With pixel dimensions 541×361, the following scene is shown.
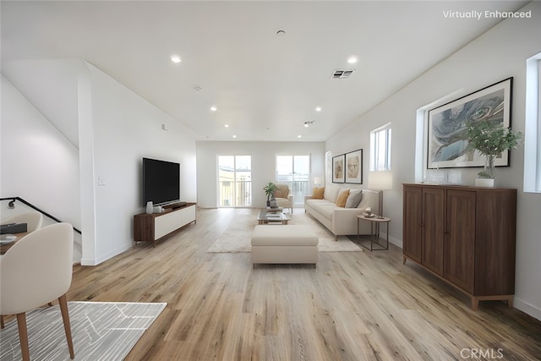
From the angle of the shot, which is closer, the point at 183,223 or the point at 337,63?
the point at 337,63

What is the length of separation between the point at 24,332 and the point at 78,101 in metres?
2.84

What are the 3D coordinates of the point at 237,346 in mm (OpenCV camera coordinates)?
(-235, 1198, 1518)

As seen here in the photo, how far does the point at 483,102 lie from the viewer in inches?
86.7

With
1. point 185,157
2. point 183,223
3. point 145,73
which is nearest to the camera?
point 145,73

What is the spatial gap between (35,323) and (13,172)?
2758mm

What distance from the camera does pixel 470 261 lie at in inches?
75.7

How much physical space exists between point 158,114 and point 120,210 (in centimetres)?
219

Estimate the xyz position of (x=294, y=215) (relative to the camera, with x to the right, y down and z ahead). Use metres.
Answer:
(0.78, 1.12, 6.76)

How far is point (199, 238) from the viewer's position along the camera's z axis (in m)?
4.21

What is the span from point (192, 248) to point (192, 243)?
250mm

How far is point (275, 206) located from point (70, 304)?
3.98 m

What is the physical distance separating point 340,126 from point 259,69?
3925 millimetres

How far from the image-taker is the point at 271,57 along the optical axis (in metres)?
2.54

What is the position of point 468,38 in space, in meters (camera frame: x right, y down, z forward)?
(2.12, -1.52, 2.25)

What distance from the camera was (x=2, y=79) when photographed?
3.01 m

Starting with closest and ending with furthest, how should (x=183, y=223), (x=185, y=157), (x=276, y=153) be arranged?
1. (x=183, y=223)
2. (x=185, y=157)
3. (x=276, y=153)

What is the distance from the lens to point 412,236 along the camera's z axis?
2771mm

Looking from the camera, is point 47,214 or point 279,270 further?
point 47,214

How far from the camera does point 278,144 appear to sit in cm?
843

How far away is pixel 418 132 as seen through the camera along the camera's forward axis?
321 cm

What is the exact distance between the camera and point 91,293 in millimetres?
2215
